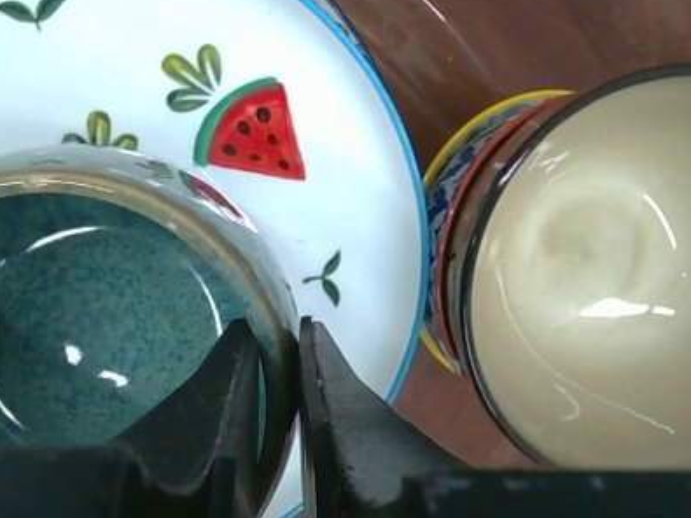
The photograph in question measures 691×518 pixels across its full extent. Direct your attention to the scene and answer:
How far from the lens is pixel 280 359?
0.447ft

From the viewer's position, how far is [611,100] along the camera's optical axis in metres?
0.200

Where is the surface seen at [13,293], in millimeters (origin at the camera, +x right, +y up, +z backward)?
(-80, -8, -159)

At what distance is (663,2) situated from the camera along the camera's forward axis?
34.3 cm

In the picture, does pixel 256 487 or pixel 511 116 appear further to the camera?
pixel 511 116

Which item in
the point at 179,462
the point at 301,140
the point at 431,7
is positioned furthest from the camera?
the point at 431,7

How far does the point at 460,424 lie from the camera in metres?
0.356

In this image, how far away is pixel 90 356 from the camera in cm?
16.8

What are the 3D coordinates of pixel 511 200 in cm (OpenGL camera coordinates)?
(4.9, 1.7, -20.8)

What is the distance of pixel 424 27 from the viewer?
0.305 metres

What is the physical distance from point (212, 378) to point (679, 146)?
179mm

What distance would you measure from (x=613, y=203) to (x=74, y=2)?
0.612ft

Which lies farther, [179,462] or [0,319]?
[0,319]

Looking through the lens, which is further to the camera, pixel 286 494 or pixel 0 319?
pixel 286 494

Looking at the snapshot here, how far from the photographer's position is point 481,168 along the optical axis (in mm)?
212

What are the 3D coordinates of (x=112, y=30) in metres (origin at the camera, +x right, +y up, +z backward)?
(-0.069, 0.068, -0.197)

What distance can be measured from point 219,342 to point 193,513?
0.072 metres

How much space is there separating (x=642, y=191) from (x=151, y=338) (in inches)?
6.63

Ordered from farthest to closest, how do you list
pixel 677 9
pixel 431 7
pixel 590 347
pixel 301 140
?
pixel 677 9
pixel 431 7
pixel 590 347
pixel 301 140

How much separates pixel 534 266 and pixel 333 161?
8.8 centimetres

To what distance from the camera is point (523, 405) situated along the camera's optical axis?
22.3cm

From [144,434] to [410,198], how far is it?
15.2 centimetres

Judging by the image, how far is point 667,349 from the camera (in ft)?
0.811
